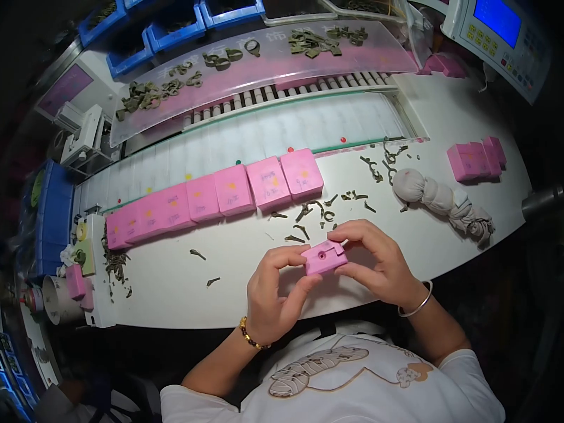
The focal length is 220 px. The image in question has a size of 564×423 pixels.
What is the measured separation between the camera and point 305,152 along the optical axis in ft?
1.095

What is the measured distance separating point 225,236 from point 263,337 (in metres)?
0.177

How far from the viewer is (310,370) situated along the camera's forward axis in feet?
0.702

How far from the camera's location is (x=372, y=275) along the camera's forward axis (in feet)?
0.775

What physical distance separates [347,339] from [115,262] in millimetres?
479

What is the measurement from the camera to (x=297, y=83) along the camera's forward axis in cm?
39.8

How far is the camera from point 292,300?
0.244 metres

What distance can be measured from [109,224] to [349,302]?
48.1 cm

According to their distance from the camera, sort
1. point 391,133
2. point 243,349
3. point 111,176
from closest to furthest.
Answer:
1. point 243,349
2. point 391,133
3. point 111,176

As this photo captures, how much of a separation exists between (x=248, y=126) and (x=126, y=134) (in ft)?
0.786

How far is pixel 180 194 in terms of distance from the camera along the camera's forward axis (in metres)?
0.340

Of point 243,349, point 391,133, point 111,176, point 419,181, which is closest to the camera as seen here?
point 243,349

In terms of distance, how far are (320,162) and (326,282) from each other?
0.649 feet

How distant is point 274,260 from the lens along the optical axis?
0.231 metres

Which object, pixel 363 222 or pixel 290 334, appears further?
pixel 290 334

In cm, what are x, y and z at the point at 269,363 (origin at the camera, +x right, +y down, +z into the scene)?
(-2.0, 31.3, 36.4)

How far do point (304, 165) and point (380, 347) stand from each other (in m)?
0.298

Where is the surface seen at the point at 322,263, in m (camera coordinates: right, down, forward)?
(0.049, 0.063, 0.255)

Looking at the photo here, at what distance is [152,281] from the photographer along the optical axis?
34.2cm

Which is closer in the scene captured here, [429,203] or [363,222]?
[363,222]

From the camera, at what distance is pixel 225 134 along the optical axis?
382 millimetres

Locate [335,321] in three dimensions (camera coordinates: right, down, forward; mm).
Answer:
(111, 222, 388)

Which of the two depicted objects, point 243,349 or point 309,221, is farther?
point 309,221
